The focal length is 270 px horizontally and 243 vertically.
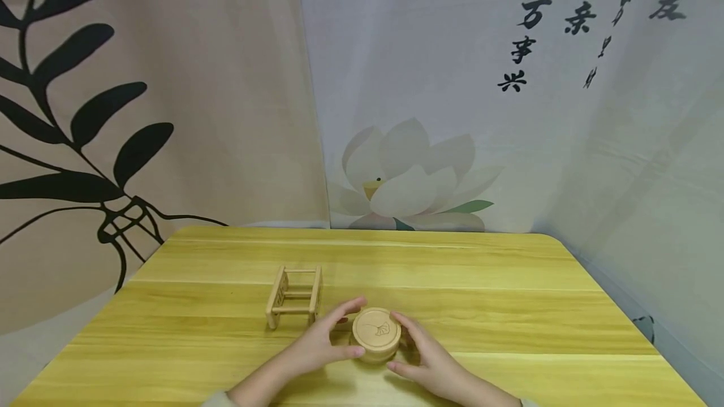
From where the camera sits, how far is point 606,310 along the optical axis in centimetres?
53.2

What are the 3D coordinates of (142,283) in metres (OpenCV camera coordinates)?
(-0.453, 0.177, 0.545)

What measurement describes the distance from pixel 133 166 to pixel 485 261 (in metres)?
0.797

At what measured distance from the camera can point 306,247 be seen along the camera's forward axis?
0.645 m

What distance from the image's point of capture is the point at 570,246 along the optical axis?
0.683 meters

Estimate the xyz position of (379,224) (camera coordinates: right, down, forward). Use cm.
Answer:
(3.4, 6.1, 72.9)

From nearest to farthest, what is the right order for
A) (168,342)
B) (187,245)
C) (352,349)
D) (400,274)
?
(352,349)
(168,342)
(400,274)
(187,245)

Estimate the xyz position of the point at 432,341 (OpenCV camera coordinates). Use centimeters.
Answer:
(9.9, 22.8, 40.5)

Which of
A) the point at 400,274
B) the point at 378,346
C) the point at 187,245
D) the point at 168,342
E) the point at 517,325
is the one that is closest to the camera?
the point at 378,346

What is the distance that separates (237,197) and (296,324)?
1.155ft

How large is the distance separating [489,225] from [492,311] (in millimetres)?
274

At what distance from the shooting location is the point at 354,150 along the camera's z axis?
1.887 ft

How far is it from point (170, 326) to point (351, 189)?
0.444 m

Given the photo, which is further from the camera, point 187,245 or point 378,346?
point 187,245

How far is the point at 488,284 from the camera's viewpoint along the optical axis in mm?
576

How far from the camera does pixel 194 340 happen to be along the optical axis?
446 mm

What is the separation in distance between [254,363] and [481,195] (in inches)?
23.38

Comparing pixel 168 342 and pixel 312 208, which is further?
pixel 312 208

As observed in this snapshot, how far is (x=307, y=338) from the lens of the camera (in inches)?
15.17

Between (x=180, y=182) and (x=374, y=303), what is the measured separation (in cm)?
51.9

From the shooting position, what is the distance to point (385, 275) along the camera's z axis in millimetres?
586

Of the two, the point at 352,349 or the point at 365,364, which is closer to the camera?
the point at 352,349

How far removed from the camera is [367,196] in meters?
0.665
